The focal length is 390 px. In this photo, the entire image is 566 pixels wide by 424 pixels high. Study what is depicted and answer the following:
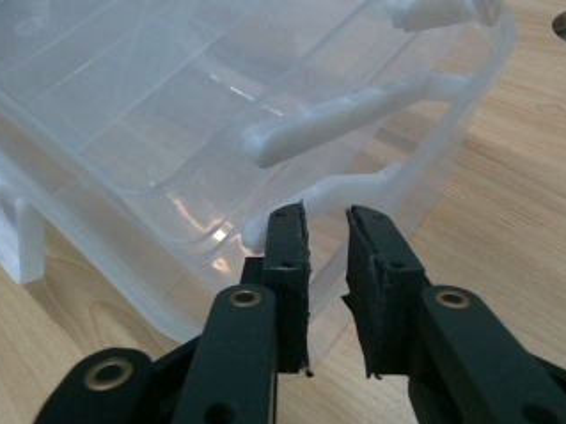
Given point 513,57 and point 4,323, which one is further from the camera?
point 513,57

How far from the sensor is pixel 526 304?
19.2cm

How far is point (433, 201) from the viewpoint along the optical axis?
0.23m

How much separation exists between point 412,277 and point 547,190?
20.3 cm

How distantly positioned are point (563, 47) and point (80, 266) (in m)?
0.38

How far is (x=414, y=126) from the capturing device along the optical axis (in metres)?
0.26

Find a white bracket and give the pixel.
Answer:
(336,110)

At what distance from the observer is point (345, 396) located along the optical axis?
0.600 ft

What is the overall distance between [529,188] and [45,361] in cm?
29.6

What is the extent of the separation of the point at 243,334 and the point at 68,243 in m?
0.23

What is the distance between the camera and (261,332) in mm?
63

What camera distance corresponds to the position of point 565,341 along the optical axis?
0.18 metres

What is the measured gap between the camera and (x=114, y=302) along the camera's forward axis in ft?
0.74

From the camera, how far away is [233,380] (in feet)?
0.17

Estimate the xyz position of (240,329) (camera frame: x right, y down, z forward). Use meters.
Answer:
(-0.007, 0.019, 0.064)

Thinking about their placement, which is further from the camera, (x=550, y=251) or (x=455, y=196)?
(x=455, y=196)

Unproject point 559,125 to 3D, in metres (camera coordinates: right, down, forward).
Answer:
(0.184, -0.058, 0.249)

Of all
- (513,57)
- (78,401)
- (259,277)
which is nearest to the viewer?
(78,401)
